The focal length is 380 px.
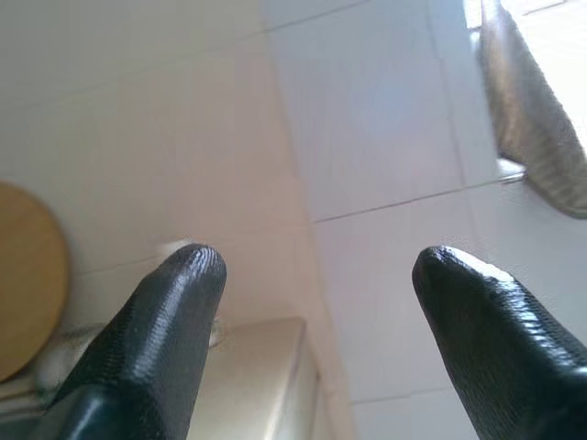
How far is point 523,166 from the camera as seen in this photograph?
1.451 ft

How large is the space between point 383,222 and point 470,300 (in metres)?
0.41

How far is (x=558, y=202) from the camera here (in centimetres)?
43.0

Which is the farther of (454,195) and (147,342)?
(454,195)

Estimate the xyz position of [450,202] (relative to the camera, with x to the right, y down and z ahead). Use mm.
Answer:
(194, -22, 463)

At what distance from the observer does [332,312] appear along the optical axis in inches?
20.18

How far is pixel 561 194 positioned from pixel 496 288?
0.44 metres

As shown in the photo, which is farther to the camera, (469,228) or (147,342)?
(469,228)

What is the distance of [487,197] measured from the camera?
454mm

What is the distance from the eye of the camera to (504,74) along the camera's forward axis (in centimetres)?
43.6

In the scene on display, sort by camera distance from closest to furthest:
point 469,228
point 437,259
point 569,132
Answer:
point 437,259 < point 569,132 < point 469,228

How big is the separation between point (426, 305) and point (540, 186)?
1.407 ft

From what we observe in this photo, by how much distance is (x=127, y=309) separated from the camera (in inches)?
2.67

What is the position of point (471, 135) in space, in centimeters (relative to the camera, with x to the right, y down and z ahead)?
(21.4, -10.2, 44.9)

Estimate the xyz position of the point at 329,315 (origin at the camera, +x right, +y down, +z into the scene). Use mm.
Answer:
(48, 132, 514)

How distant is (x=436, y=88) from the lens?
0.45m

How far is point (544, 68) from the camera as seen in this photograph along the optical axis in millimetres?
440

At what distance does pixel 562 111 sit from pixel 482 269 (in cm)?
43.5

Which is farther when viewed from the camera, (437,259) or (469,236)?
(469,236)

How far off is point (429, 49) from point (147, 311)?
482mm

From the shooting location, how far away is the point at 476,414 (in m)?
0.07

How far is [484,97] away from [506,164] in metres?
0.08

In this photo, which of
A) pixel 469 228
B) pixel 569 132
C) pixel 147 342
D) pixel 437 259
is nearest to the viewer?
pixel 147 342
